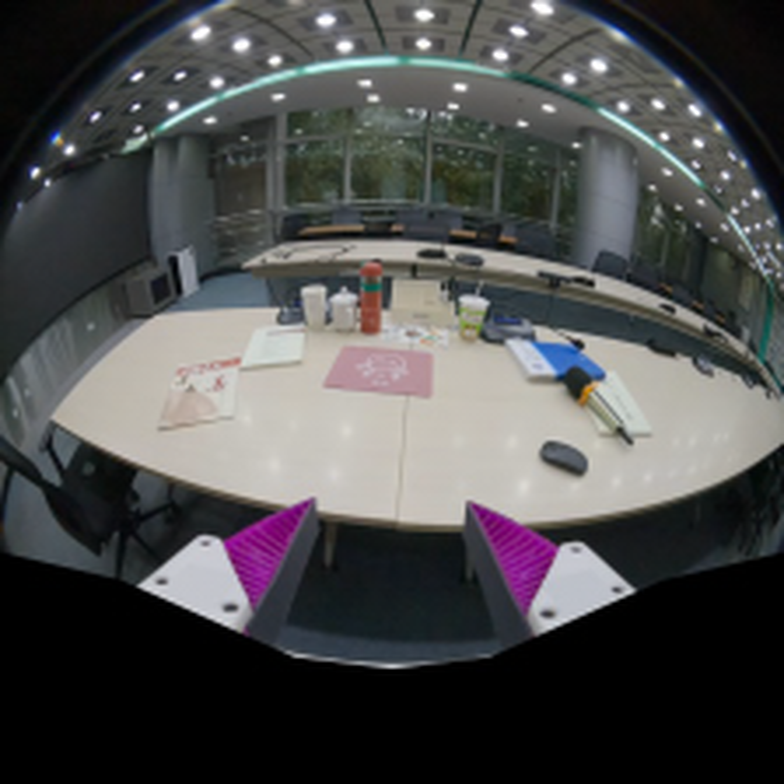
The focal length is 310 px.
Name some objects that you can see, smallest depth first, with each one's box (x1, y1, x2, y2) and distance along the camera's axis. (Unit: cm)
1. red and white magazine: [158, 357, 242, 430], 68.1 cm
2. white notebook: [588, 371, 651, 438], 75.8 cm
3. pink mat: [326, 346, 434, 399], 79.6 cm
4. red bottle: [360, 259, 382, 332], 86.2 cm
5. blue folder: [532, 343, 606, 382], 86.3 cm
6. white and green cup: [458, 294, 490, 340], 86.7 cm
7. white notebook: [242, 326, 304, 368], 88.2 cm
8. white cup: [301, 284, 326, 329], 90.2 cm
9. white cup: [329, 287, 357, 332], 91.0 cm
10. black office chair: [402, 220, 448, 245], 275.5 cm
11. black office chair: [476, 224, 500, 248], 284.8 cm
12. black office chair: [592, 248, 626, 280], 292.8 cm
13. black office chair: [514, 224, 556, 262], 302.3 cm
14. black office chair: [276, 214, 308, 242], 409.1 cm
15. black office chair: [332, 206, 360, 224], 414.7 cm
16. black office chair: [396, 206, 427, 228], 419.6 cm
17. black office chair: [430, 210, 462, 231], 437.8 cm

